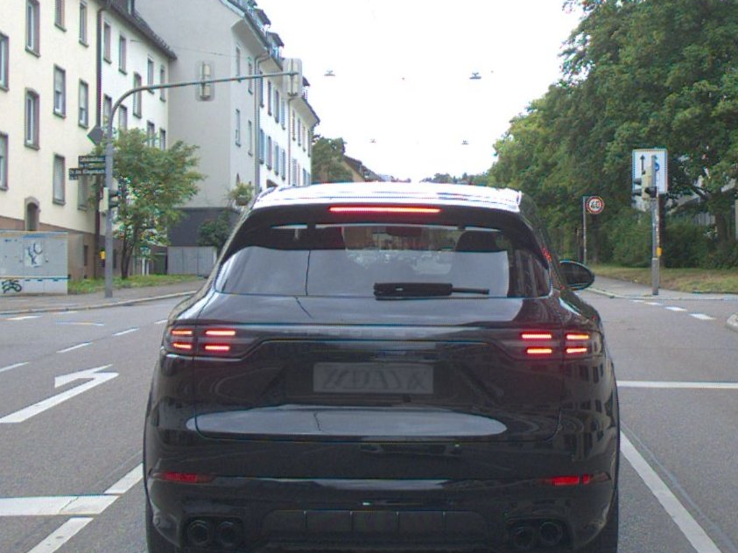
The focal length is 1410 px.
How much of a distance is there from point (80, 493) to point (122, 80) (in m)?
52.2

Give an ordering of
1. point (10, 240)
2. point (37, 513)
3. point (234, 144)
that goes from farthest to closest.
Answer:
point (234, 144) > point (10, 240) > point (37, 513)

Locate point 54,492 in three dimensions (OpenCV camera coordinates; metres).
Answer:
(-1.78, 1.17, 8.29)

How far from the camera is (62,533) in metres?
7.09

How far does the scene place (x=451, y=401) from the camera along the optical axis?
5.33m

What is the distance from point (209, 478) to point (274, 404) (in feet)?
1.21

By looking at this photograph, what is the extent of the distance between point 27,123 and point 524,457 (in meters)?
42.6

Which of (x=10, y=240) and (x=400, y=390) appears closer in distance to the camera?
(x=400, y=390)

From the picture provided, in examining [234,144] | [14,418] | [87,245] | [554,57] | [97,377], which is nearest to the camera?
[14,418]

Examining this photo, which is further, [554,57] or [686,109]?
[554,57]

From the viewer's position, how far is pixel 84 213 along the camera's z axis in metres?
52.9

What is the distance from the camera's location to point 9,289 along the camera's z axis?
127 ft

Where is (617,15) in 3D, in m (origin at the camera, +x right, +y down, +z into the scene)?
(9.40, -9.41, 52.60)

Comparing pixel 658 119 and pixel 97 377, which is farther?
pixel 658 119

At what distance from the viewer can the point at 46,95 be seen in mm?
48057

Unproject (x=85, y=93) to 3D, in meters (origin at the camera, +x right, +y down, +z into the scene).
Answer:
(-10.46, -6.49, 53.23)

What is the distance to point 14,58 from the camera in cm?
4468

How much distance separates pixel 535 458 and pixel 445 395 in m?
0.41

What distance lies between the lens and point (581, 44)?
6224 centimetres

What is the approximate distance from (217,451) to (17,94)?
41.2 meters

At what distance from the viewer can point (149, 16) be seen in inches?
2721

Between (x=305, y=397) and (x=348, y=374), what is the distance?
7.1 inches

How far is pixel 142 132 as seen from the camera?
177ft
